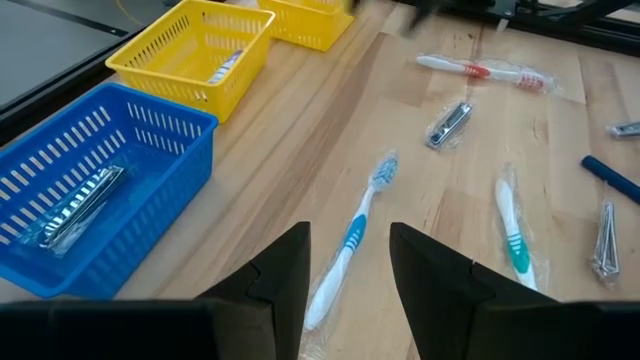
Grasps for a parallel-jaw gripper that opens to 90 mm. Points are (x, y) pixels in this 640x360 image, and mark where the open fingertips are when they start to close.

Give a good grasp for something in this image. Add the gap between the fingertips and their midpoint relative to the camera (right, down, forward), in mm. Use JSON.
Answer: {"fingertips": [[476, 235], [545, 240]], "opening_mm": 58, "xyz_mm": [152, 45, 260]}

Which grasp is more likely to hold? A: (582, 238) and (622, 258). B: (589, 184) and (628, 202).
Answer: A

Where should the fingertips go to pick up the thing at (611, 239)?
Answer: [[581, 230], [625, 251]]

